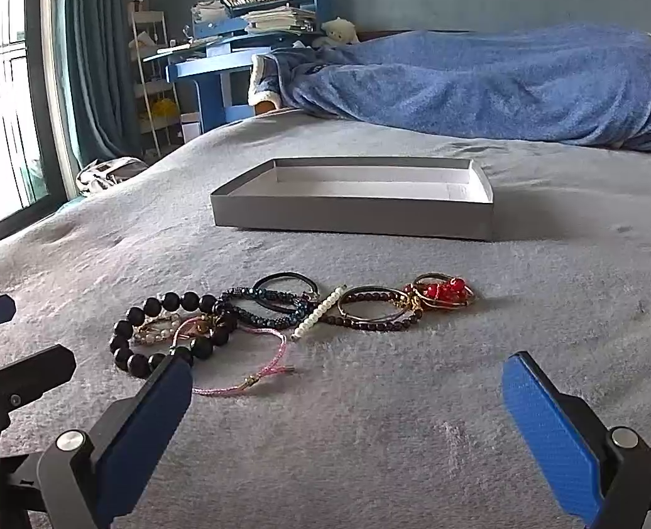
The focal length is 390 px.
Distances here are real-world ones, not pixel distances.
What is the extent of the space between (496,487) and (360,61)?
1434mm

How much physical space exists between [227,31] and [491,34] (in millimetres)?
1311

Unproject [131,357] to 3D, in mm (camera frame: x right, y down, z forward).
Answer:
(-119, 57, 211)

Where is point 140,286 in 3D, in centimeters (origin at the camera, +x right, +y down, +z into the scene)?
(-16.2, 2.0, 31.2)

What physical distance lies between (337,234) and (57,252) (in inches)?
13.13

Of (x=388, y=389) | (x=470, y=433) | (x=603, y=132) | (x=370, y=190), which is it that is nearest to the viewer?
(x=470, y=433)

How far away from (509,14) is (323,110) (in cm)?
112.2

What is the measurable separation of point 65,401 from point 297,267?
0.21 m

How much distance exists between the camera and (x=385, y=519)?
125 mm

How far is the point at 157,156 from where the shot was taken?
2125mm

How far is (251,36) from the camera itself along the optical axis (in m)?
1.34

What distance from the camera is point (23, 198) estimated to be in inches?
64.28

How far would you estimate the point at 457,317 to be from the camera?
24.4 centimetres

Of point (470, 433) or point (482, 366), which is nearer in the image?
point (470, 433)

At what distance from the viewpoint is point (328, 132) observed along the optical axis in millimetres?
945

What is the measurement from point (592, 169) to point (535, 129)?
0.34 metres

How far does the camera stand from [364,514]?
0.420 feet

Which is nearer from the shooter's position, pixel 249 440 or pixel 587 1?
pixel 249 440

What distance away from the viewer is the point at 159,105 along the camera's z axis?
2.07 meters

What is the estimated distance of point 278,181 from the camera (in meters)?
0.56

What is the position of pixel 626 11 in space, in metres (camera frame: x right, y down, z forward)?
(1.413, -1.195, 1.107)

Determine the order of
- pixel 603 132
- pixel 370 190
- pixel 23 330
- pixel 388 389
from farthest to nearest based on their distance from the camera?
pixel 603 132
pixel 370 190
pixel 23 330
pixel 388 389

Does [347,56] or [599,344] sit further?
[347,56]
